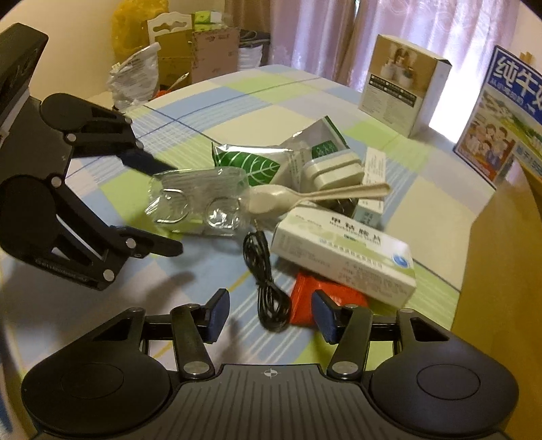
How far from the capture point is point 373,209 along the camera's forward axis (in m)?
0.22

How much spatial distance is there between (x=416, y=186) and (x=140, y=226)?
359 millimetres

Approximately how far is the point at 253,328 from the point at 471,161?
20.99 inches

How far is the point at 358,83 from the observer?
46.53 inches

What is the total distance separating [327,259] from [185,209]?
0.12m

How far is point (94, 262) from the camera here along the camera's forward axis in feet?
0.38

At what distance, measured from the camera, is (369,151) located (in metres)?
0.29

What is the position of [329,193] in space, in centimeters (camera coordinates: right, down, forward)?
(5.5, -3.8, 22.8)

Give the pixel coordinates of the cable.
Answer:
[264, 270]

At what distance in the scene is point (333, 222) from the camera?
22.0 centimetres

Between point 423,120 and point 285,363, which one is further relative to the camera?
point 423,120

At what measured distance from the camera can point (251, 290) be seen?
0.20 m

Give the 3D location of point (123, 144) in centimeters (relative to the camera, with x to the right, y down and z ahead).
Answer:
(-11.7, -7.2, 16.9)

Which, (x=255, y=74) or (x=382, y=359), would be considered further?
(x=255, y=74)

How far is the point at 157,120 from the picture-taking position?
0.38 metres

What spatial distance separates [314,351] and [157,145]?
33.0 centimetres

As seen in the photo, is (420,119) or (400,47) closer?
(400,47)

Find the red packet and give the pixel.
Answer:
(305, 301)

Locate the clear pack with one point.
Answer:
(196, 202)

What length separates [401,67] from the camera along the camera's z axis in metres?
0.35
